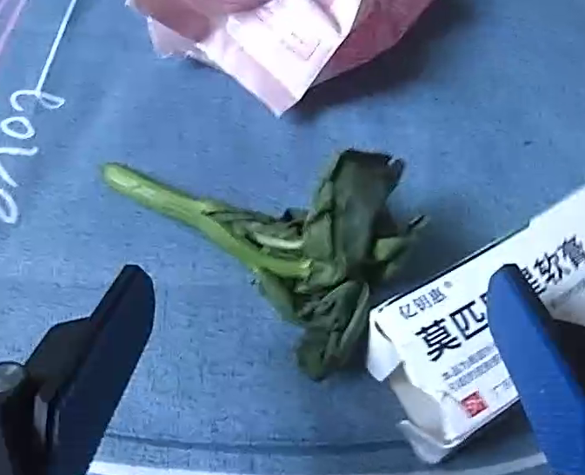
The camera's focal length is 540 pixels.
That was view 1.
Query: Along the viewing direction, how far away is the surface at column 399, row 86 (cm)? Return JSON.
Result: {"estimate_cm": 20.9}
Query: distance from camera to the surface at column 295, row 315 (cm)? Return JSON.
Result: {"estimate_cm": 15.1}
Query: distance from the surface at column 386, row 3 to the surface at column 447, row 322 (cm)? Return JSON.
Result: {"estimate_cm": 13.5}
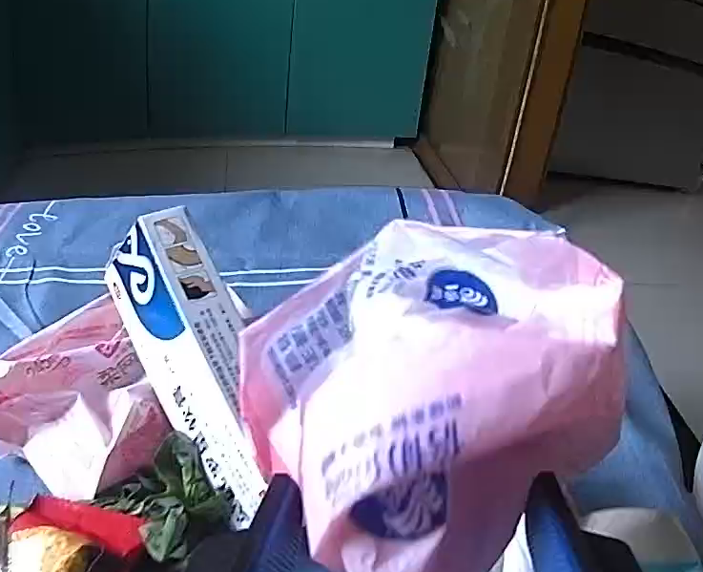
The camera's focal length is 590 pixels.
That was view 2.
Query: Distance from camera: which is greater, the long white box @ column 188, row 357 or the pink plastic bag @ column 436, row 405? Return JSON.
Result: {"estimate": "long white box"}
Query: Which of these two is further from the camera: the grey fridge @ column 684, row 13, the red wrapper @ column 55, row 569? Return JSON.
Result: {"estimate": "grey fridge"}
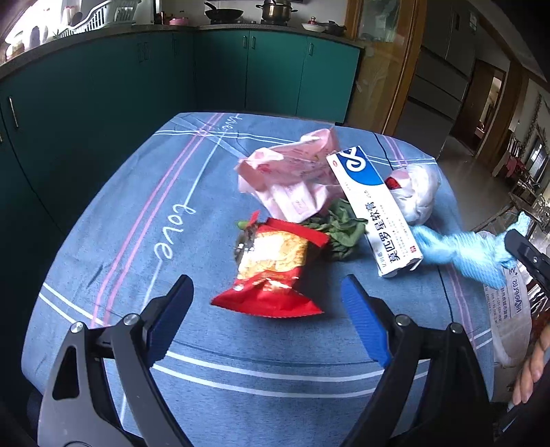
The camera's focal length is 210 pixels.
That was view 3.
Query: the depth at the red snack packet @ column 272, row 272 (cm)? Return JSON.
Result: {"estimate_cm": 14.4}
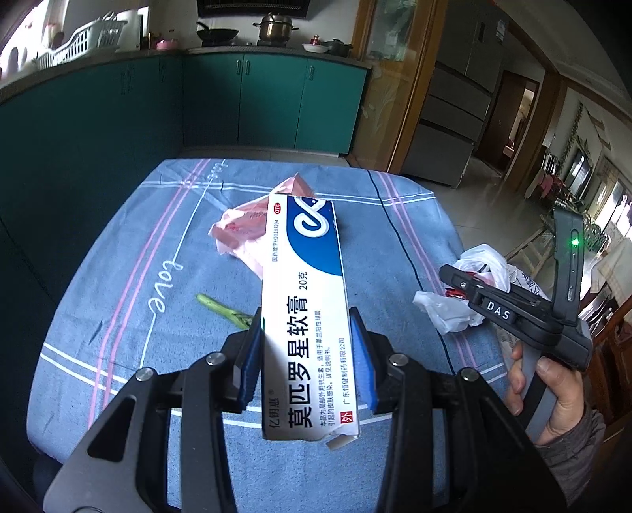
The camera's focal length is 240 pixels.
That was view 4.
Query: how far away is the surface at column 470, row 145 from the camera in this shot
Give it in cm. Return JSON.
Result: {"estimate_cm": 158.4}
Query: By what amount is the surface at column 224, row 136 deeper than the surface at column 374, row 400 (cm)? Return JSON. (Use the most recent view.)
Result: {"estimate_cm": 150.3}
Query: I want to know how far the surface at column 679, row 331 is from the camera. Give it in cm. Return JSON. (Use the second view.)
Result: {"estimate_cm": 124.0}
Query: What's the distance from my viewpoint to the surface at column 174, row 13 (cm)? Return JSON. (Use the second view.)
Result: {"estimate_cm": 152.6}
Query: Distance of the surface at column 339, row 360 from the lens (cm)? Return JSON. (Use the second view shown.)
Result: {"estimate_cm": 11.9}
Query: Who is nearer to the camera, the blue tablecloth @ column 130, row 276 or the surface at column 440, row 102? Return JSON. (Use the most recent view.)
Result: {"estimate": "blue tablecloth @ column 130, row 276"}
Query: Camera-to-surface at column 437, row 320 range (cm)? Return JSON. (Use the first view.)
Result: {"estimate_cm": 12.8}
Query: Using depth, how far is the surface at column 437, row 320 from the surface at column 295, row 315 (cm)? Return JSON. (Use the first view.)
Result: {"estimate_cm": 4.1}
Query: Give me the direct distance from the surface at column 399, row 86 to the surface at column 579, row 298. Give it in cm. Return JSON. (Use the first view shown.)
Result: {"estimate_cm": 11.7}
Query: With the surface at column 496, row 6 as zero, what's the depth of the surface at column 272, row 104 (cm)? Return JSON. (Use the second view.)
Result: {"estimate_cm": 43.9}
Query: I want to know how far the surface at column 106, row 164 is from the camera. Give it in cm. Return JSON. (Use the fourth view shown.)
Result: {"estimate_cm": 66.9}
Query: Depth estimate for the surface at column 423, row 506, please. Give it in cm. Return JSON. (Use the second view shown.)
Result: {"estimate_cm": 9.7}
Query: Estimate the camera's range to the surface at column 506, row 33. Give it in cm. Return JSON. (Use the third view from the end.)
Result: {"estimate_cm": 126.3}
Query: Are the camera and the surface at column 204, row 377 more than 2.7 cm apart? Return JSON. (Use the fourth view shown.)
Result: {"estimate": true}
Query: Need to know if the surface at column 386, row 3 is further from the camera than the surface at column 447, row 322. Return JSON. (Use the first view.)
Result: {"estimate": true}
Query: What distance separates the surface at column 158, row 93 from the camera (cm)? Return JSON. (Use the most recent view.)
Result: {"estimate_cm": 94.3}
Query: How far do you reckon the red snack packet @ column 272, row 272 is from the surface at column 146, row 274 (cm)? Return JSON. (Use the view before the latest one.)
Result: {"estimate_cm": 10.7}
